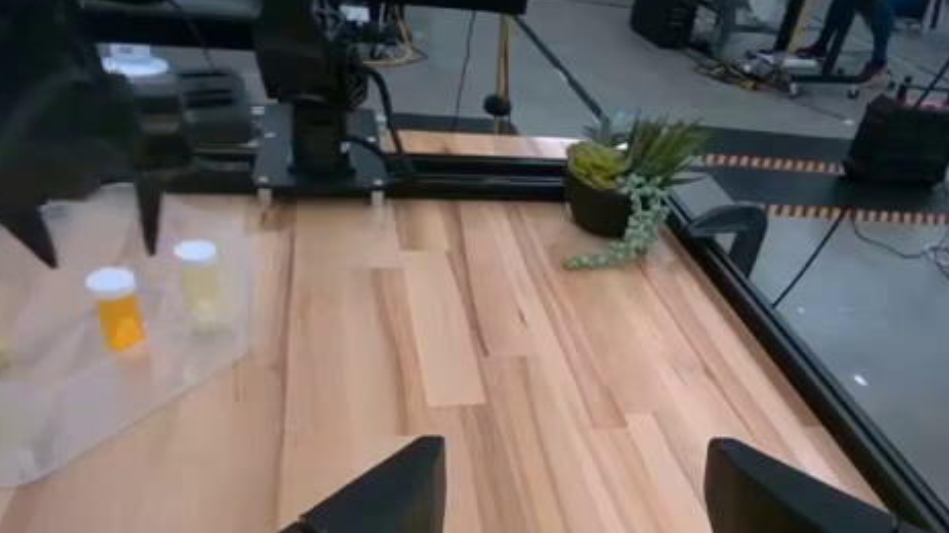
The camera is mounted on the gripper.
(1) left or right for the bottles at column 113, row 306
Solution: left
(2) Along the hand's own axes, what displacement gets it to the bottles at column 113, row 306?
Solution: left: 27.3 cm, then down: 6.7 cm, then forward: 30.5 cm
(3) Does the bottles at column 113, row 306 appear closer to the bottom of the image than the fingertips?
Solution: no
